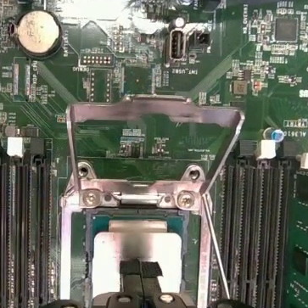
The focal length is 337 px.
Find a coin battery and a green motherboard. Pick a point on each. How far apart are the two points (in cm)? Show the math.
Coin battery: pixel (38, 33), depth ≈ 16.1 cm
Green motherboard: pixel (274, 65), depth ≈ 17.2 cm
Offset in the image plane ≈ 12.0 cm
Depth offset = 17.2 - 16.1 = 1.1 cm
Straight-line distance = √(offset in the image plane² + depth offset²) = √(12.0² + 1.1²) = 12.1 cm
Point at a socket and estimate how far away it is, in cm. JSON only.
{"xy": [72, 253], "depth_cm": 17.2}
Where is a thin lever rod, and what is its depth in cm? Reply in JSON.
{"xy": [216, 253], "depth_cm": 17.5}
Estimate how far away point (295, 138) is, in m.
0.175
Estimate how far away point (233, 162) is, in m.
0.171
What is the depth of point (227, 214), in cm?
17.4
